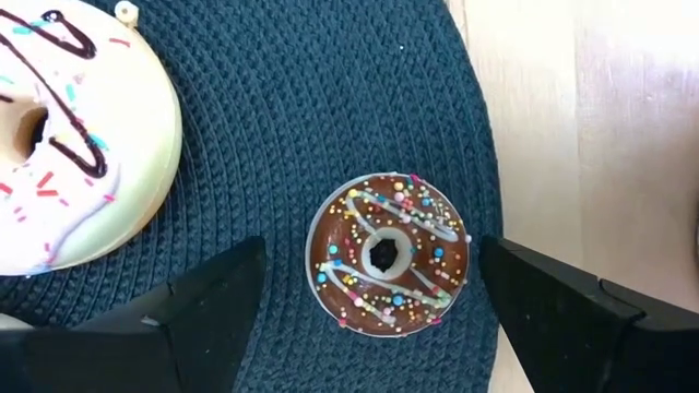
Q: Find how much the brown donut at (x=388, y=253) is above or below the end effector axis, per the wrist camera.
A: Up by 0.3 cm
